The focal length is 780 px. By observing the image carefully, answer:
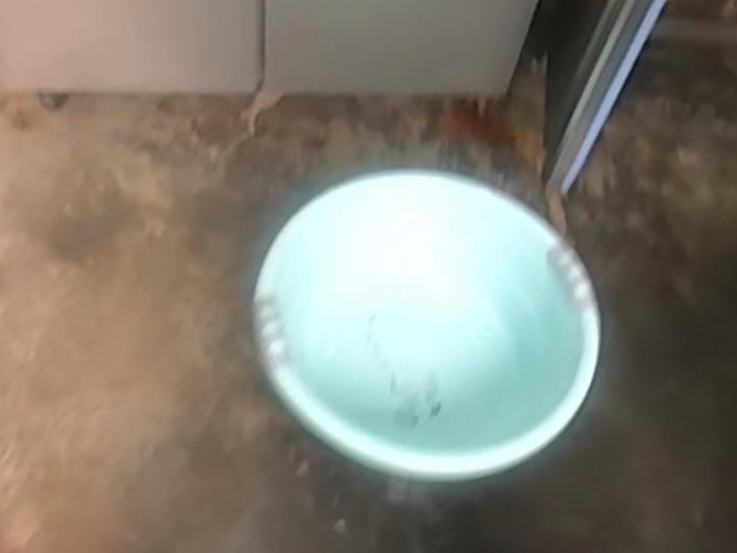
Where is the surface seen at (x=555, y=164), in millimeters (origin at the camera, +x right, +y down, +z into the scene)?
(391, -236, 1670)

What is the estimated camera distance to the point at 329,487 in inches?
56.47

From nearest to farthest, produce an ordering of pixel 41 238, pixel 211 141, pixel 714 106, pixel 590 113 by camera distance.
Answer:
1. pixel 590 113
2. pixel 41 238
3. pixel 211 141
4. pixel 714 106

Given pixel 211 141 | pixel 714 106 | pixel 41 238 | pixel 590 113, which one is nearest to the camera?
pixel 590 113

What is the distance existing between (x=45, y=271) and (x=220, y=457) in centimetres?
59.2

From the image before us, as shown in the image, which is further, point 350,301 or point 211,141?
point 211,141

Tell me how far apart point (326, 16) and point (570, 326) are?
2.687ft

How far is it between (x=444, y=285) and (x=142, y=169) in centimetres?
77.6

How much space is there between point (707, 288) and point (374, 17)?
992mm

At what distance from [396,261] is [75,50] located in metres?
0.949

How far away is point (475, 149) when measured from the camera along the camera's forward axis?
1.918 m

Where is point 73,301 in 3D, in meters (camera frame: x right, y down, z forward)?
(-0.628, 0.052, 1.625)

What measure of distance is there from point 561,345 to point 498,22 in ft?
2.368

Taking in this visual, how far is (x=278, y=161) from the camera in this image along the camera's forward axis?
6.257 ft

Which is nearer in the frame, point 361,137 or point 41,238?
point 41,238

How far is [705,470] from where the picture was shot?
63.11 inches

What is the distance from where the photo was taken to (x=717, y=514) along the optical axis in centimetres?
154.9

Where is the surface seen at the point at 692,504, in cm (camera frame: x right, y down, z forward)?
(62.9, 44.3, 156.4)

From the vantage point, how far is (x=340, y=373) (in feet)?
5.301

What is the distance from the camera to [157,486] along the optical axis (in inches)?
55.65

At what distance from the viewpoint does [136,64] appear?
5.984 ft

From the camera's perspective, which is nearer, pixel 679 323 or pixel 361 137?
pixel 679 323

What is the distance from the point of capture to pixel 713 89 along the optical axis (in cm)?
213.5
